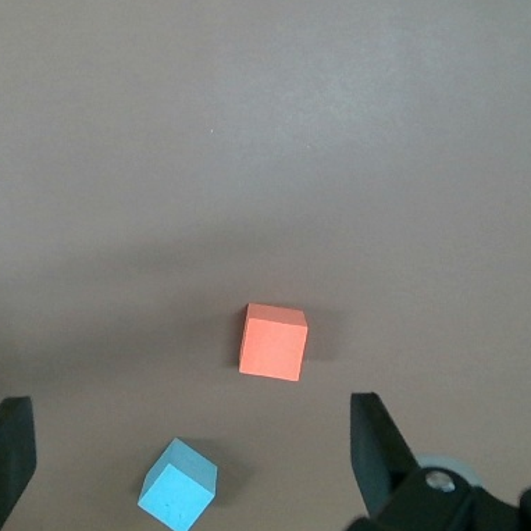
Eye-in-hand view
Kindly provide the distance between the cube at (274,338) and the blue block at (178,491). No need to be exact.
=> 8 in
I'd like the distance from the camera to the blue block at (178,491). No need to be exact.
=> 22 in
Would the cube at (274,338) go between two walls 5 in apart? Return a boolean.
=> true
